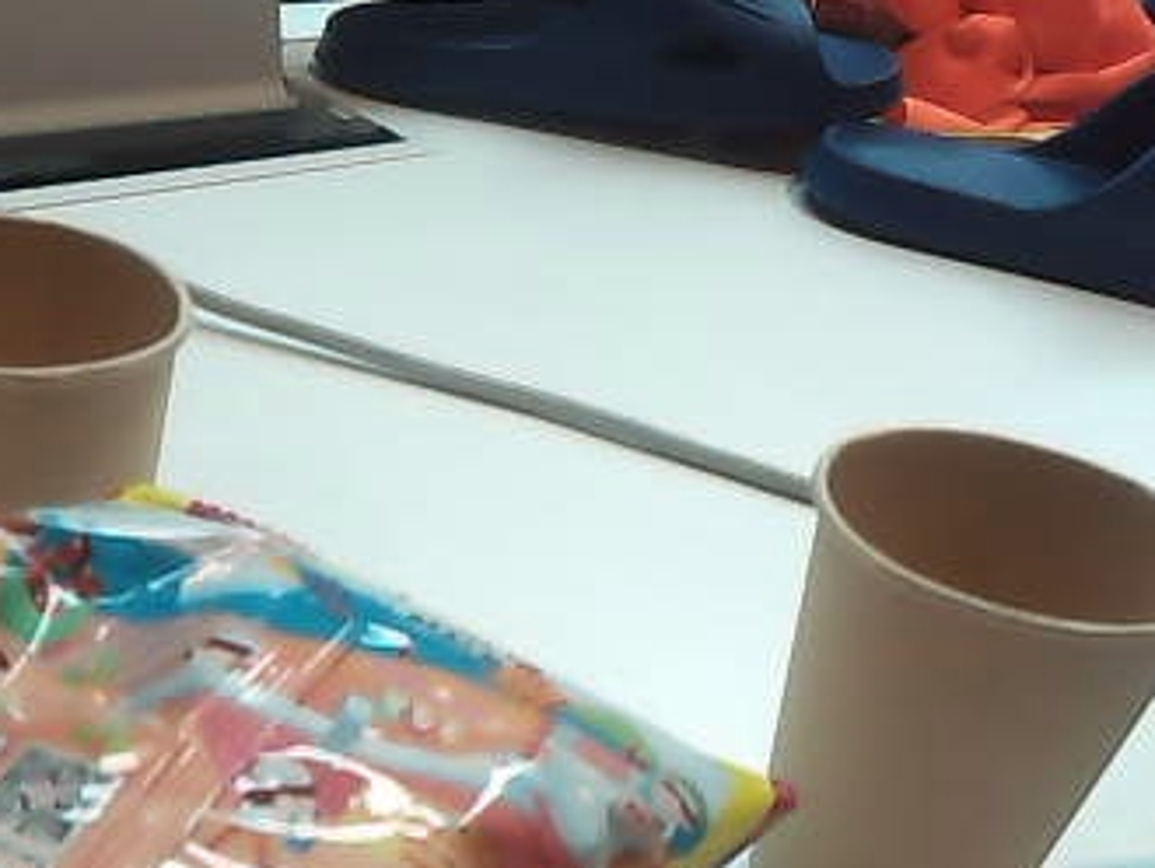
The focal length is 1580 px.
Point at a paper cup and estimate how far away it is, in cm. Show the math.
Pixel: (960, 764)
Edges: (806, 594), (1086, 792)
Size in pixels = √((1086 - 806)² + (792 - 594)²) = 343 px
Real size ≈ 6.3 cm
Depth = focal length · real size / size in pixels = 1580 · 6.3 / 343 = 29.0 cm
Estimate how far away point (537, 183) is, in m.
0.70
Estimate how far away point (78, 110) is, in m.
0.69
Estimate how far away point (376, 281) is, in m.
0.58
